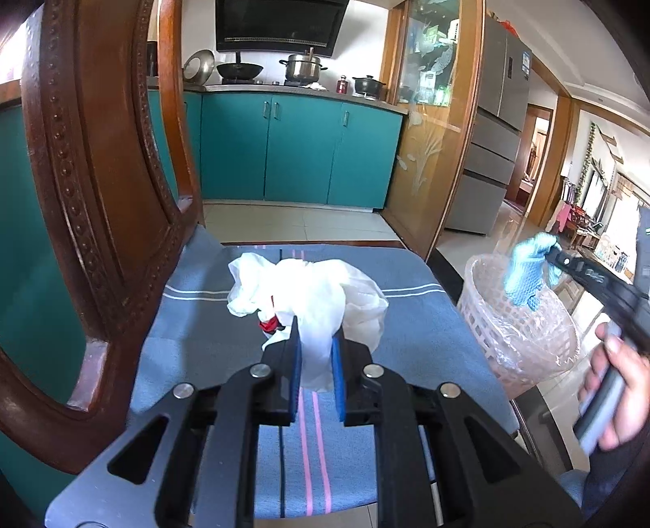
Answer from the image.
Q1. Need to know the nearer one: pixel (187, 129) or pixel (525, 214).
A1. Pixel (187, 129) is closer.

Q2. In three-dimensional space, how far apart are pixel (242, 181) and pixel (423, 120) (feet)?
A2. About 3.8 feet, straight-line.

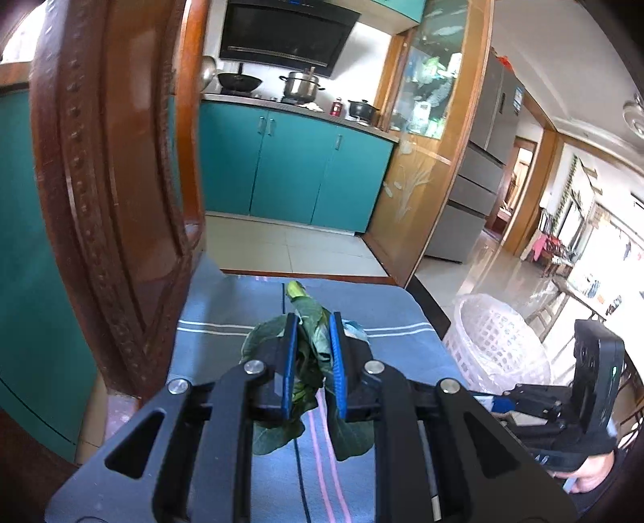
Q3. Need to know the nearer one: pixel (306, 381) or pixel (413, 60).
A3. Pixel (306, 381) is closer.

Q4. In three-dimensional space, how far apart are pixel (418, 100) and pixel (181, 244) (feet)?
A4. About 5.4 feet, straight-line.

